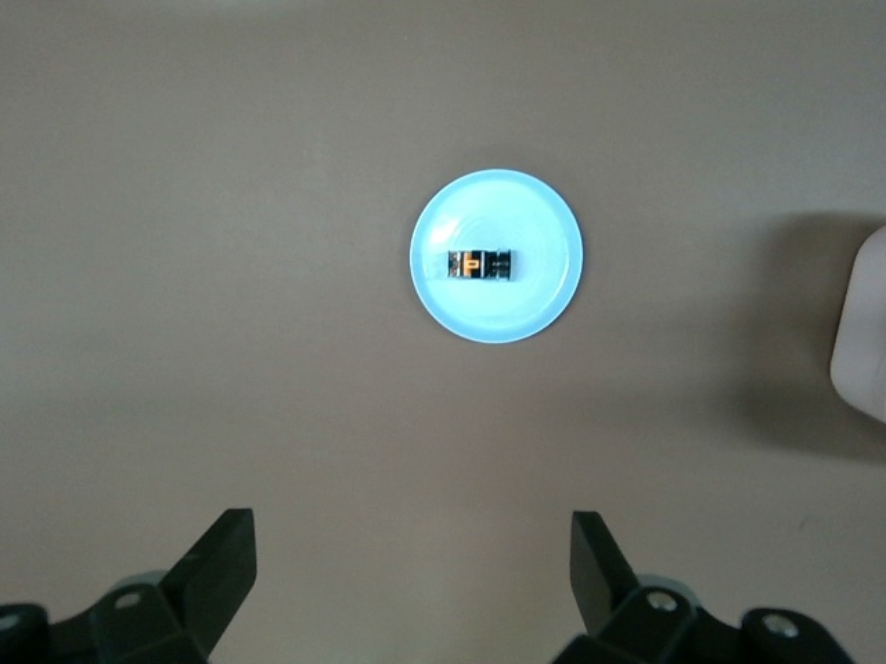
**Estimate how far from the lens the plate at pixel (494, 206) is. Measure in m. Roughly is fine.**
0.58

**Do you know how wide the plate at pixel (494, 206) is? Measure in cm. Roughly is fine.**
19

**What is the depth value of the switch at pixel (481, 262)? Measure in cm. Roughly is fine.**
56

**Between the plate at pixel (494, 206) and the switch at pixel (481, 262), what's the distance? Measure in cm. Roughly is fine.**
7

